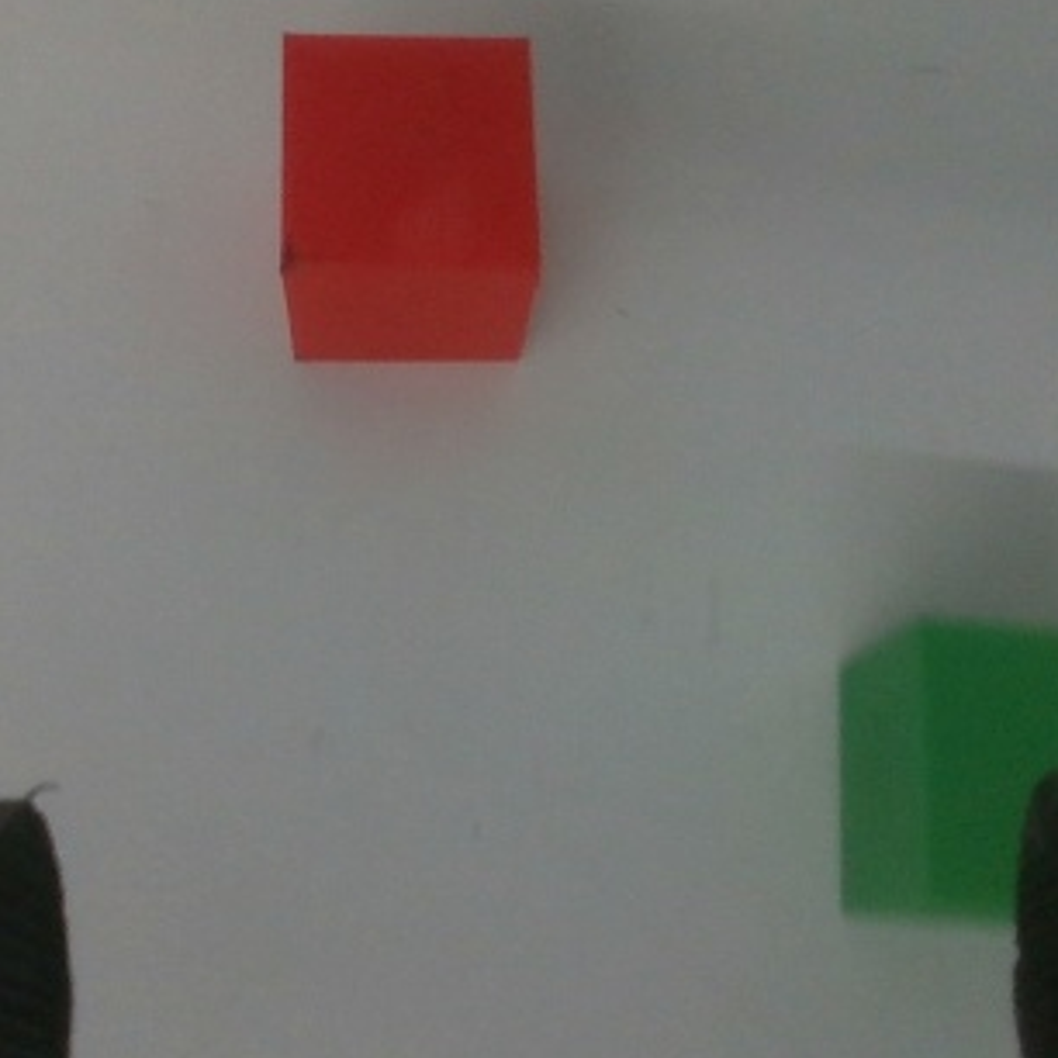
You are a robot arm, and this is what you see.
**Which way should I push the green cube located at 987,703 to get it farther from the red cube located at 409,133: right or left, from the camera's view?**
right

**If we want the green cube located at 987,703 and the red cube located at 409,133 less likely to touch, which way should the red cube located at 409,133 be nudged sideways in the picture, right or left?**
left

